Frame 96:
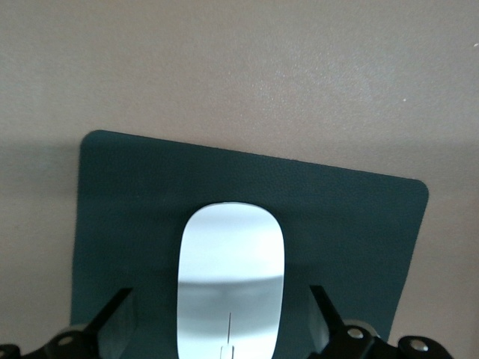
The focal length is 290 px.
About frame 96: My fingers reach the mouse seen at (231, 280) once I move 0.4 cm to the right, 0.5 cm up and 0.5 cm forward.
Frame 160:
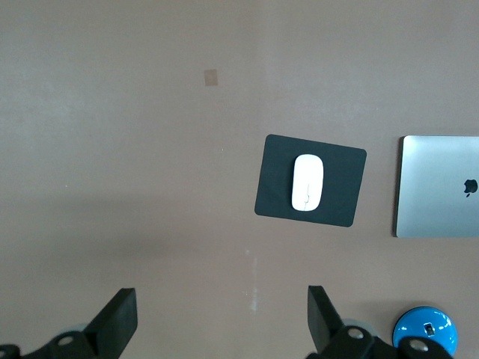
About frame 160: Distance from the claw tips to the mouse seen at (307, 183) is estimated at 43.5 cm.
